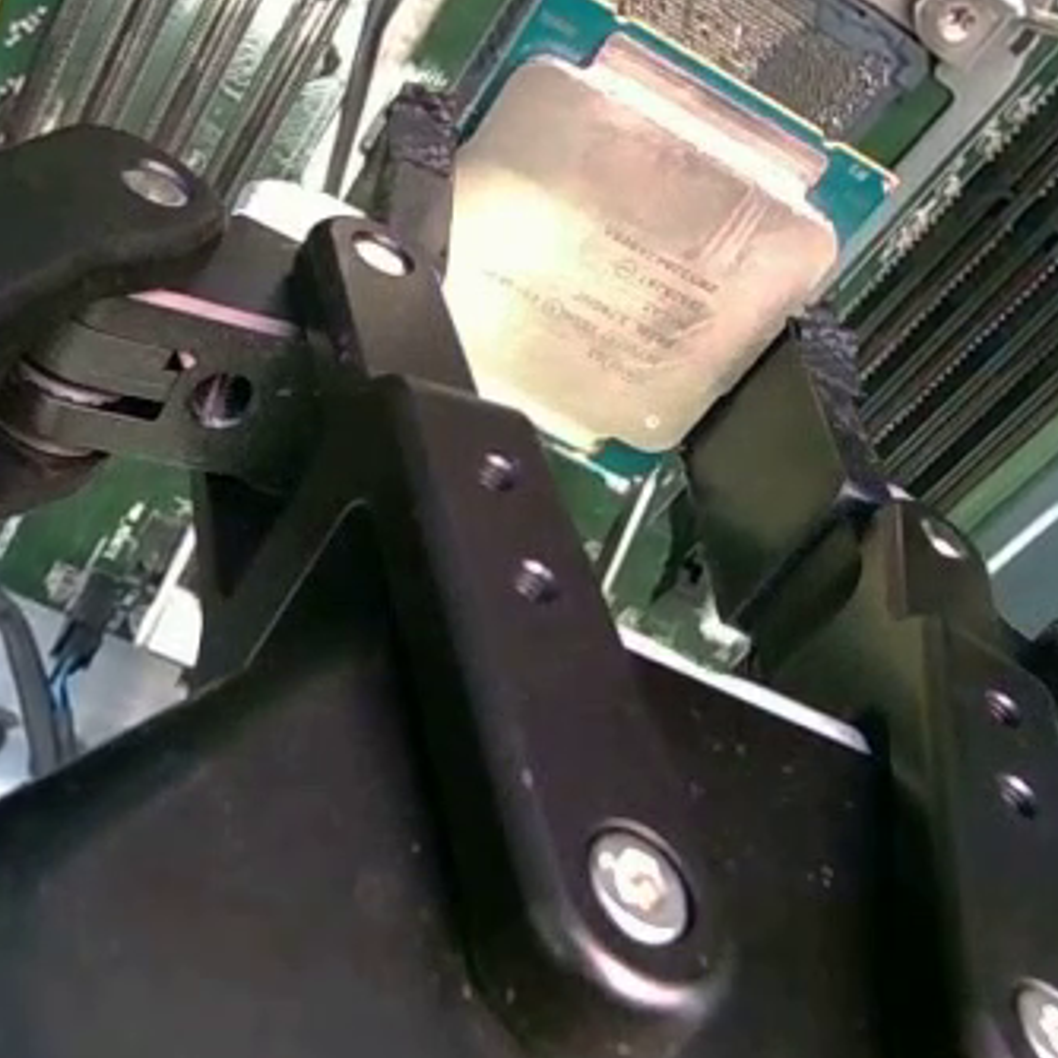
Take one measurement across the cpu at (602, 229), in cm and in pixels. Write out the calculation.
True span ~ 4.3 cm
Endpoints: (460, 142), (773, 335)
Apparent span = sqrt((773 - 460)**2 + (335 - 142)**2) = 368 px
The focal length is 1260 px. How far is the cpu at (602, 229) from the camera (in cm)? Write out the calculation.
Distance = focal length * true span / apparent span = 1260 * 4.3 / 368 = 14.7 cm
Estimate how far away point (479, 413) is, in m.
0.09
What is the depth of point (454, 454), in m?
0.09
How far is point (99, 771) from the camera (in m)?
0.06
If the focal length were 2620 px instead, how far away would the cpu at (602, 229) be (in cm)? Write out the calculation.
Distance = focal length * true span / apparent span = 2620 * 4.3 / 368 = 30.6 cm
